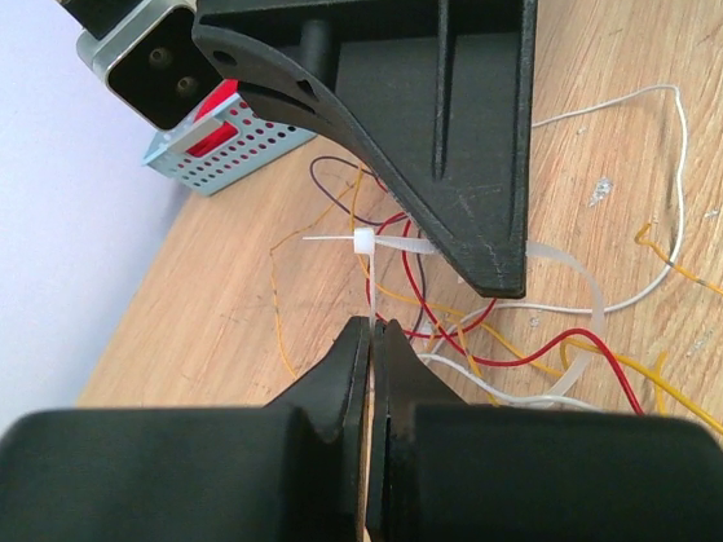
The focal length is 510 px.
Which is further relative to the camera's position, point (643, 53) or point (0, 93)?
point (0, 93)

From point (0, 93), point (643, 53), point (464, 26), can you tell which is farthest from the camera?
point (0, 93)

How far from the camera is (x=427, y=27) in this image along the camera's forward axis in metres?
0.14

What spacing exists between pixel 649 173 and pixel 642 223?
0.090 feet

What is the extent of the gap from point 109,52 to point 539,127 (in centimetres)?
23.2

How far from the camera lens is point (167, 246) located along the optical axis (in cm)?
62.0

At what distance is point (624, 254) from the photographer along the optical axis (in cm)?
22.6

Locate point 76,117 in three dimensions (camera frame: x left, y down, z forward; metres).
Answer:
(0.339, -0.183, 0.604)

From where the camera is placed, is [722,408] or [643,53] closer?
[722,408]

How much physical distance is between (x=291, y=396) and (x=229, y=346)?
34.2 cm

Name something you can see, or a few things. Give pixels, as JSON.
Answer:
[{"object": "white zip tie", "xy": [364, 243]}]

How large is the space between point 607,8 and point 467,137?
0.832ft

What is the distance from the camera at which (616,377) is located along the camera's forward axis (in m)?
0.20

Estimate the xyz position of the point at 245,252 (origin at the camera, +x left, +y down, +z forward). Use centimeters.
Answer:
(10.9, -1.7, 47.6)

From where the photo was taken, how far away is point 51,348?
58.6cm

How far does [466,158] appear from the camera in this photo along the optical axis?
5.10 inches

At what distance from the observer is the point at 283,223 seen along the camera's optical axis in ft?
1.49

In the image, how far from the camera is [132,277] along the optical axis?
0.65 meters
